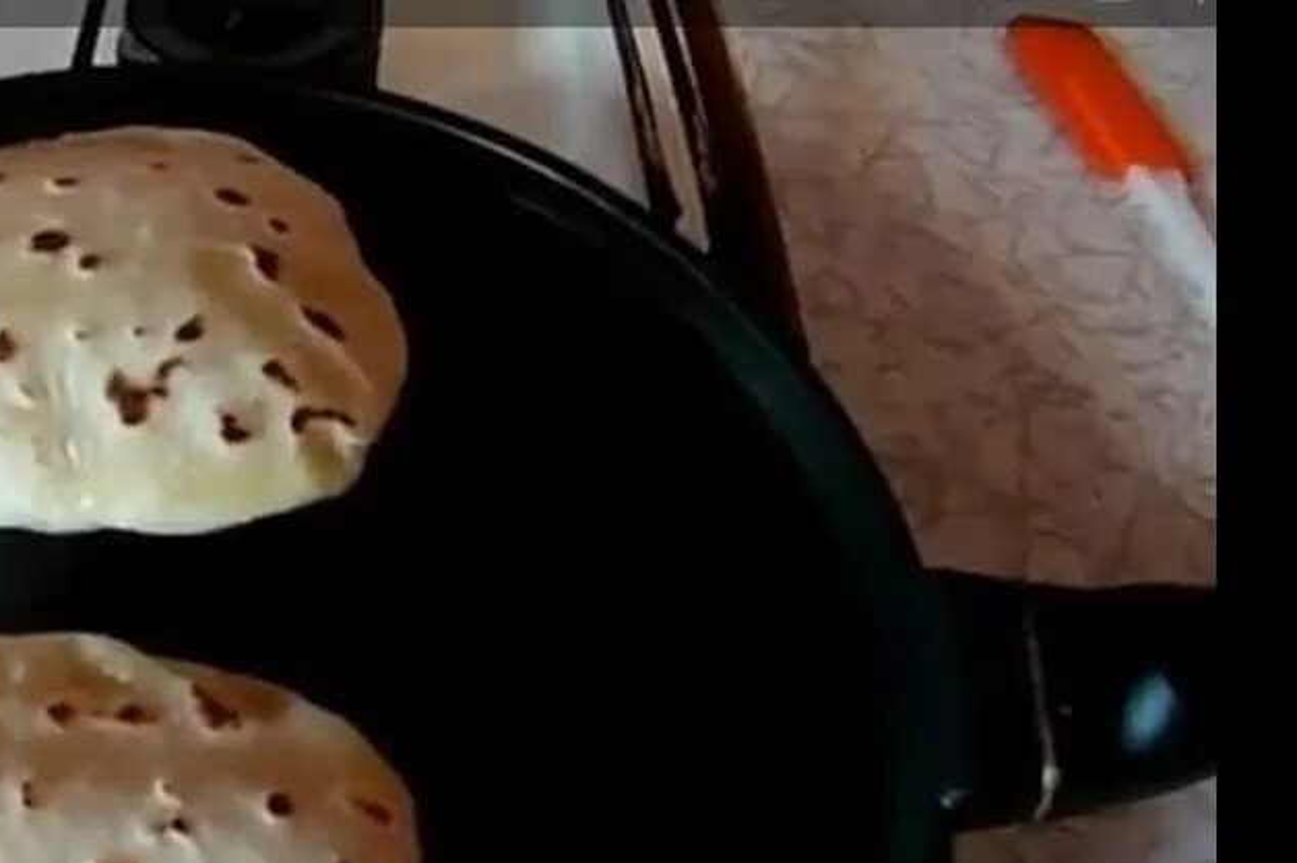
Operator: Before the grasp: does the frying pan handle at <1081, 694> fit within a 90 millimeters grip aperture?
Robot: Yep
